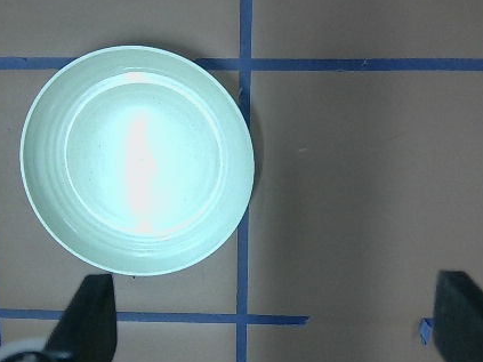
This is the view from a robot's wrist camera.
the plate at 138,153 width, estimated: 19.5 centimetres
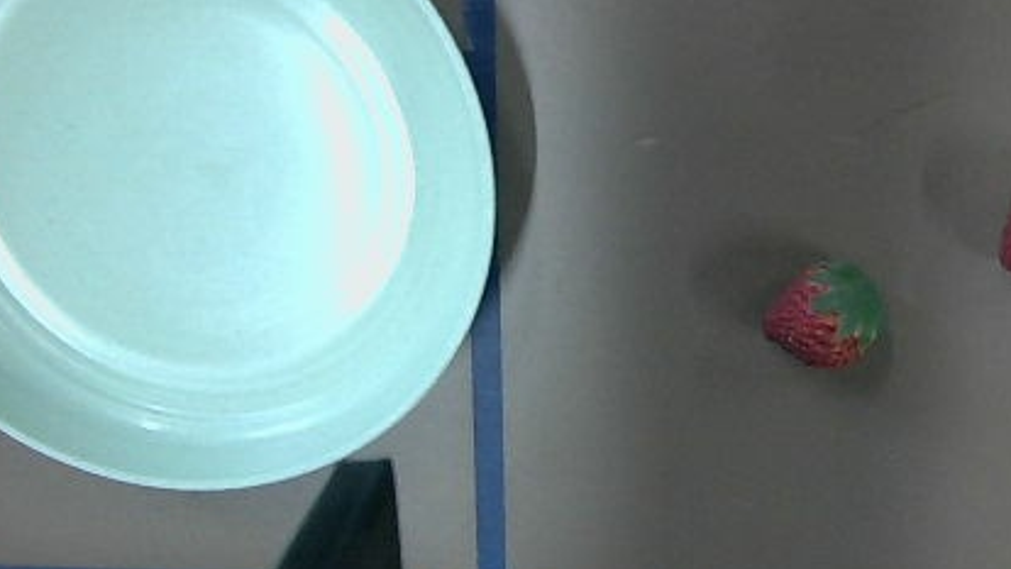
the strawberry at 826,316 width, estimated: 2.9 centimetres
